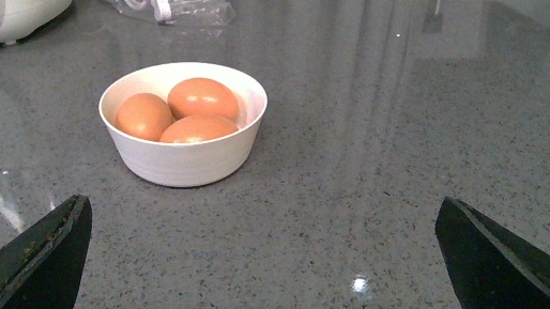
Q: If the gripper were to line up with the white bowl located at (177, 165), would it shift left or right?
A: From what I can see, left.
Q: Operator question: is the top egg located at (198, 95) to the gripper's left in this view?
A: yes
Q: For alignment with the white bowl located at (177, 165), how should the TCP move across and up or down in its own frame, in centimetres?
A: Shift 3.7 cm left and 9.3 cm down.
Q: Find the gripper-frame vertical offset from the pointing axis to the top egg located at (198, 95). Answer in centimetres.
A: Move the gripper 8.0 cm down.
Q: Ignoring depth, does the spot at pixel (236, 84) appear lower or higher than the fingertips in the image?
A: The spot at pixel (236, 84) is higher in the image.
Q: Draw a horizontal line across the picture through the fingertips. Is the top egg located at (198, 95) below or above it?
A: The top egg located at (198, 95) appears above the fingertips in the picture.
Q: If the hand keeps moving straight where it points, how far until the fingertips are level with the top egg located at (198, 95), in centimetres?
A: 21.1 cm from the fingertips.
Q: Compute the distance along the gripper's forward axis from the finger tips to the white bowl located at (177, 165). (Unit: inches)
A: 5.5 in.
